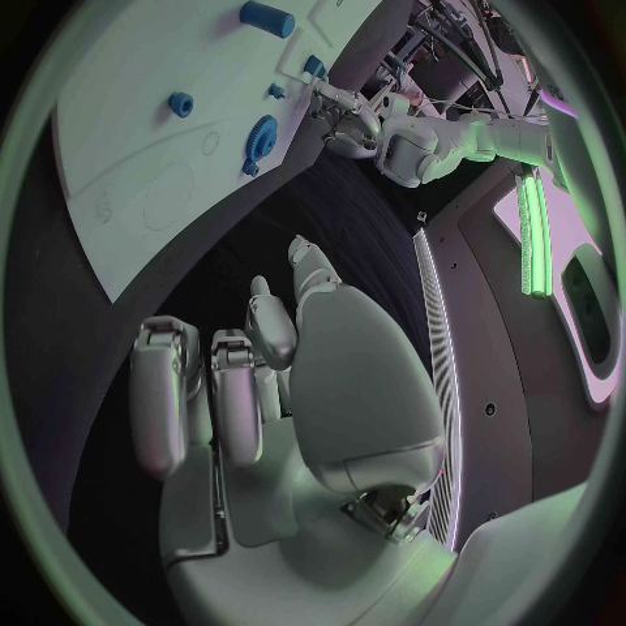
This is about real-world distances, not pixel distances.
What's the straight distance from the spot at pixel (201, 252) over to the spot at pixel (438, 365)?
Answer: 69.8 inches
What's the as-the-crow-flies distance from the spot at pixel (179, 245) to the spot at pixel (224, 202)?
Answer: 4.3 inches
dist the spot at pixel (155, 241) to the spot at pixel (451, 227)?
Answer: 112.0 inches
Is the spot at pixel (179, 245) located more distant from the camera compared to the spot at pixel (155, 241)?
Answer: Yes
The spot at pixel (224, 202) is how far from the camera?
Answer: 10.9 inches
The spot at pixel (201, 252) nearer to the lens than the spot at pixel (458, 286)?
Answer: Yes
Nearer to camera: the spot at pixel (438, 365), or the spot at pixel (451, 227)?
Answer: The spot at pixel (438, 365)
